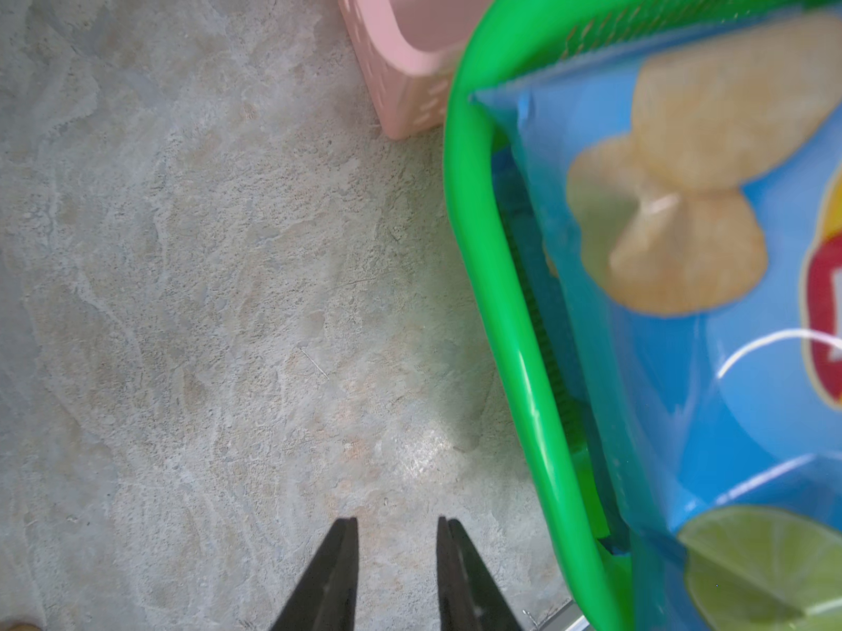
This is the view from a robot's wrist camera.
Is the pink basket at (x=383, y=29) beyond where the jaws end up after a 1.4 in advance along their pointing direction?
Yes.
what's the side-to-side gap from the fingers to the pink basket
0.2 in to the left, more or less.
wrist cam: the pink basket above or below the jaws' center line, how far
It's 4.6 in up.
